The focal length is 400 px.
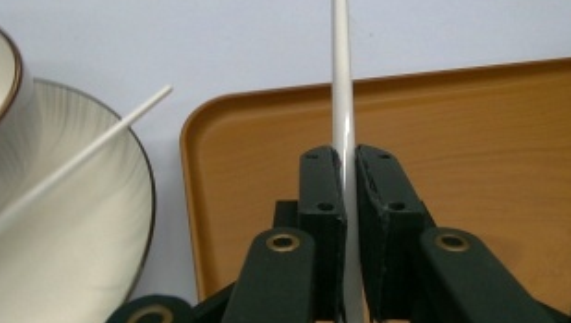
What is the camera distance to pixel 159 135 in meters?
0.23

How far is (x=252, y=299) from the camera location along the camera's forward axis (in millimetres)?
58

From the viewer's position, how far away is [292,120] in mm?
242

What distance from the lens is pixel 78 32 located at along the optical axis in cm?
28.4

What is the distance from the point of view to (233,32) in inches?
11.75

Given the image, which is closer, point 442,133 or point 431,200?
point 431,200

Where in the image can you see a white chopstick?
[340, 74]

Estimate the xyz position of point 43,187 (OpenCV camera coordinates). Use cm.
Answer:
(-11.2, 1.2, 19.1)

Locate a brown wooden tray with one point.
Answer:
(510,165)

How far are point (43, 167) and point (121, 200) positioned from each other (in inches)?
1.85

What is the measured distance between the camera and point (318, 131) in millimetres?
239

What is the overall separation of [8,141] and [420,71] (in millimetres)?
249

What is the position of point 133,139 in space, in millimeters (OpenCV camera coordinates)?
(-70, -10, 190)

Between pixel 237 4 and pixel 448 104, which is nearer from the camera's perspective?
pixel 448 104

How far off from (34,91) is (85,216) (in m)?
0.06

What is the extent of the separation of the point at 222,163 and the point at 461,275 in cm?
16.9

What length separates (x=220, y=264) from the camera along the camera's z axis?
18.3 cm

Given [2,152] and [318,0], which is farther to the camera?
[318,0]

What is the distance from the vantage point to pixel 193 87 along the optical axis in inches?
10.14
